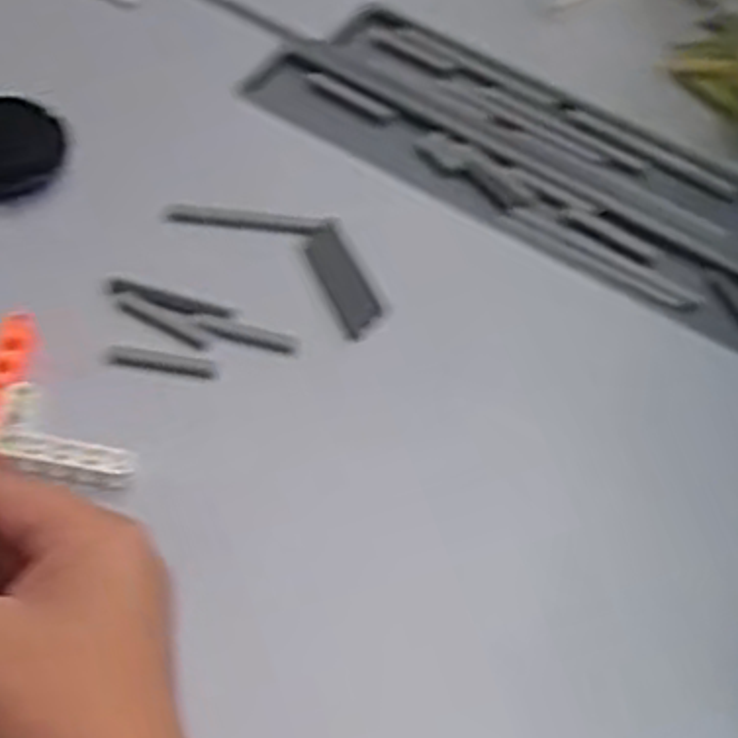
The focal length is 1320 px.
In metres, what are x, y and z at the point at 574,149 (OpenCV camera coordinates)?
(0.086, -0.092, 0.559)

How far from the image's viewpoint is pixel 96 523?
1.174 ft

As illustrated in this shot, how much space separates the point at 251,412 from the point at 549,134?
188 millimetres

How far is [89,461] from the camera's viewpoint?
17.29 inches

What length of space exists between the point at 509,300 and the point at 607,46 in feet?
0.537

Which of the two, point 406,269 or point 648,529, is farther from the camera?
point 406,269

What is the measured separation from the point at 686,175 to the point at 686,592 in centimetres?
19.3

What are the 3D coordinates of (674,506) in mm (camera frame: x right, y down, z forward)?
(107, 48, 464)

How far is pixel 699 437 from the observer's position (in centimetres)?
47.4

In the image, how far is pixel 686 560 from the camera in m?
0.454

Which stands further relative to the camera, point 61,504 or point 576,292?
point 576,292

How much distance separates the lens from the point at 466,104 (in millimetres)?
568

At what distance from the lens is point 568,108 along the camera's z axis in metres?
0.577

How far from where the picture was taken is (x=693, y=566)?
453 millimetres

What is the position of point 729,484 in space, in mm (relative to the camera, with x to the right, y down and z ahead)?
(125, 40, 464)

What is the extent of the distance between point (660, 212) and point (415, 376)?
133mm

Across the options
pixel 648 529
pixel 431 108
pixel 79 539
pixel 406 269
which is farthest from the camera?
pixel 431 108

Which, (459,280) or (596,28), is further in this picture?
(596,28)

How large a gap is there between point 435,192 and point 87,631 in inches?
10.51

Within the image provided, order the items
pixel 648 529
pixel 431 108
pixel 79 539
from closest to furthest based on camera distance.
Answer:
1. pixel 79 539
2. pixel 648 529
3. pixel 431 108

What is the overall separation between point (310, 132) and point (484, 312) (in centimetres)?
11.7

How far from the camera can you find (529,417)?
1.574ft

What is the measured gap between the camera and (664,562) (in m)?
0.456
